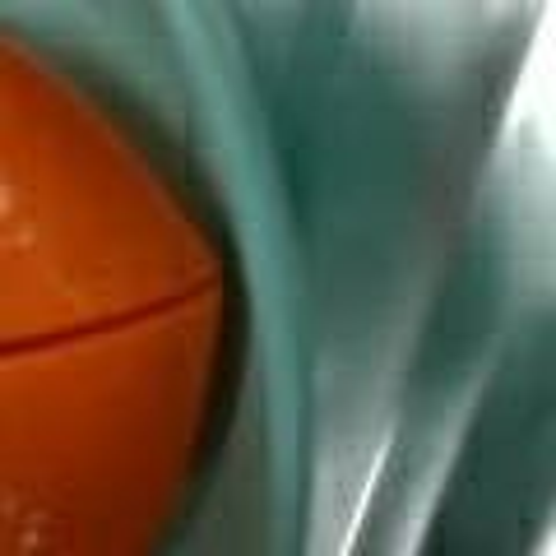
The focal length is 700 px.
1. Report the depth value at the spot at pixel <359, 271>. Use m. Answer in a sentence.
The depth is 0.087 meters.
2. Report the depth value at the spot at pixel <196, 447>. Use m. Answer in a sentence.
The depth is 0.082 meters.
3. Report the depth value at the spot at pixel <479, 294>. Use m. Answer in a sentence.
The depth is 0.081 meters.
4. Report the depth value at the spot at pixel <136, 206>. Use m. Answer in a sentence.
The depth is 0.066 meters.
